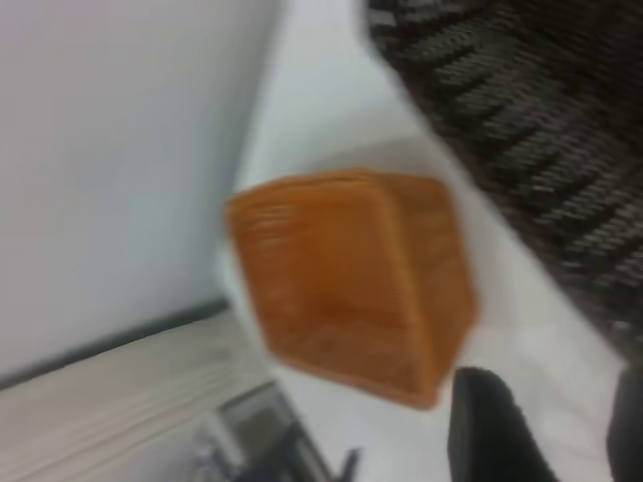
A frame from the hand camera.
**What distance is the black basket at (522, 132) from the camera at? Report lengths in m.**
0.339

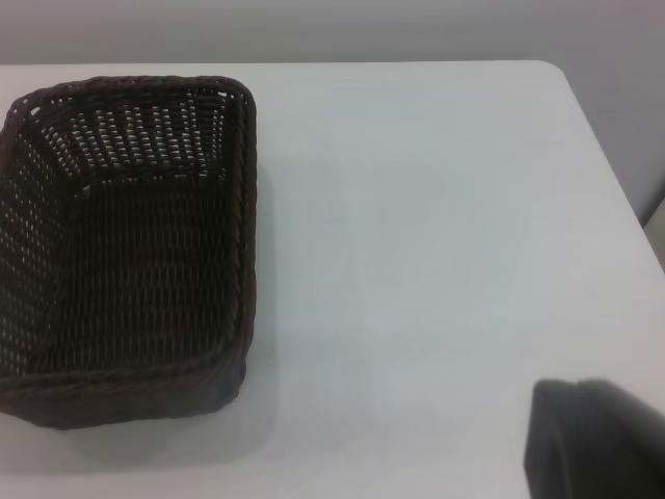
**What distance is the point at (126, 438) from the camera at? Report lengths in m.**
0.428

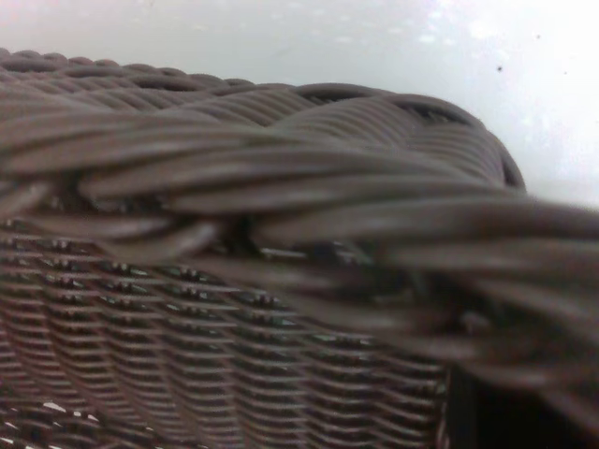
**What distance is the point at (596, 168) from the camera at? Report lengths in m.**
0.143

